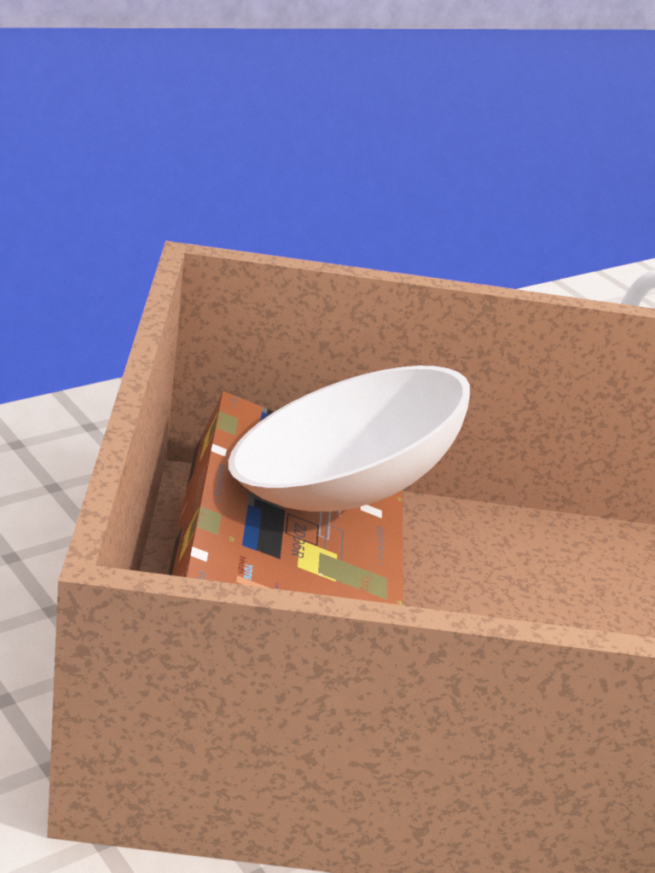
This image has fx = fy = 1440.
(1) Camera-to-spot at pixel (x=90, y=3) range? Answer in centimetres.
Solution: about 363.3 cm
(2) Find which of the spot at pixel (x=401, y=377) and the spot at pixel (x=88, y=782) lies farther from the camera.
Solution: the spot at pixel (x=401, y=377)
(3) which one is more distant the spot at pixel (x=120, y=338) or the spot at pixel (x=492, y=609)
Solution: the spot at pixel (x=120, y=338)
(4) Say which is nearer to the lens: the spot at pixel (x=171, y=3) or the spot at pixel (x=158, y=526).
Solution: the spot at pixel (x=158, y=526)
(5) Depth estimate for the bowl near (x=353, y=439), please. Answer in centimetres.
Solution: about 65.8 cm
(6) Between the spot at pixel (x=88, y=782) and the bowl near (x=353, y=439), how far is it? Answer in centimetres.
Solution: about 21.5 cm
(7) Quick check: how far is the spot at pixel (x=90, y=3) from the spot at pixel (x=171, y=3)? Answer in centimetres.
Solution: about 21.4 cm
